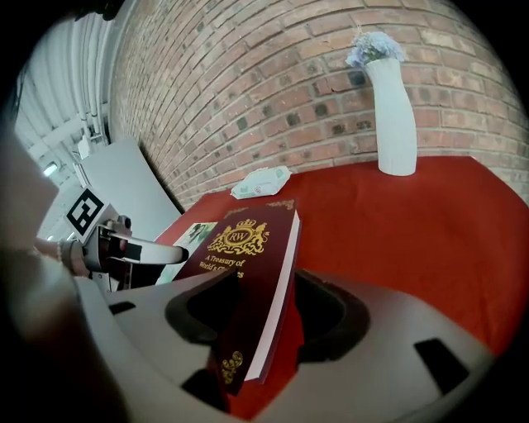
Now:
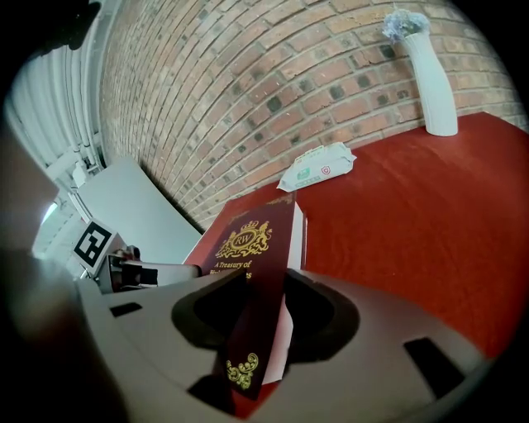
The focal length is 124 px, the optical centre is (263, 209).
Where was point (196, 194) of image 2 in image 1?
[182, 182]
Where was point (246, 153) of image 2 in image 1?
[220, 158]
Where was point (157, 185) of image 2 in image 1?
[151, 166]
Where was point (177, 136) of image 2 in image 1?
[171, 131]
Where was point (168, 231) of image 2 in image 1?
[154, 209]
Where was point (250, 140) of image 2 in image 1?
[223, 149]
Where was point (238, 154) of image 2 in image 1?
[214, 157]
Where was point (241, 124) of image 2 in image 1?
[217, 135]
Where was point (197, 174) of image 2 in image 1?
[184, 166]
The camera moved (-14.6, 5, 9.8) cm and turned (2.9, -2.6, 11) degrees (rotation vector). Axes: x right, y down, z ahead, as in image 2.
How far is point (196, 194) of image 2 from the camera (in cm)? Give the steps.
Match in image 1: (182, 182)
Lens distortion: too large to triangulate
Depth by eye ≈ 75.2 cm
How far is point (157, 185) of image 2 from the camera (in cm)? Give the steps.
Match in image 1: (151, 166)
Lens distortion: too large to triangulate
Depth by eye ≈ 88.6 cm
